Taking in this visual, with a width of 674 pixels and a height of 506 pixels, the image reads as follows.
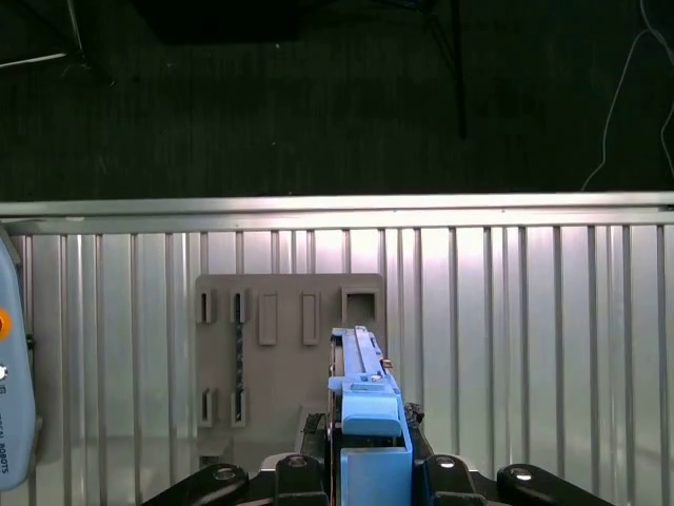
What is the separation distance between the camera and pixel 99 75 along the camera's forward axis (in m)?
1.247

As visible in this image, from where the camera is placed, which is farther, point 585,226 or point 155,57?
point 155,57

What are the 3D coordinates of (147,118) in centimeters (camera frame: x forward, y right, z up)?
(128.5, -58.8, 43.2)

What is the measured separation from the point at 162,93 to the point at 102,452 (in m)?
1.134

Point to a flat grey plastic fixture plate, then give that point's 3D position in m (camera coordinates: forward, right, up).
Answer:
(279, 358), at (0.454, -0.063, -0.110)

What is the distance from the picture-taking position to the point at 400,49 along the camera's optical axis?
1.289 m

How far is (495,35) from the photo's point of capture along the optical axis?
1.288m

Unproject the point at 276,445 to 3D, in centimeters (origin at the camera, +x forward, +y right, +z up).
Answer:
(45.7, -6.7, -20.7)

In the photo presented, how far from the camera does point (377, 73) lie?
50.73 inches

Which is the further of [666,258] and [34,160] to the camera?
[34,160]

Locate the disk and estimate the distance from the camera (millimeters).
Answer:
(363, 405), 132 millimeters

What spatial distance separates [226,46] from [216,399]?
46.47 inches

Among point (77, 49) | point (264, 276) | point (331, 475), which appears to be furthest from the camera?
point (77, 49)

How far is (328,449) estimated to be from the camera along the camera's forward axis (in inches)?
5.08

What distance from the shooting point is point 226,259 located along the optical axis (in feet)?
1.519

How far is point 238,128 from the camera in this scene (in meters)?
1.286

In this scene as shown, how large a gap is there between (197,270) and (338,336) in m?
0.273

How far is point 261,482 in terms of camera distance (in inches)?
4.21

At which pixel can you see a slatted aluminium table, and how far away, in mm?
(527, 348), 466 mm

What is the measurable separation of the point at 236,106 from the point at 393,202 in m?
0.990
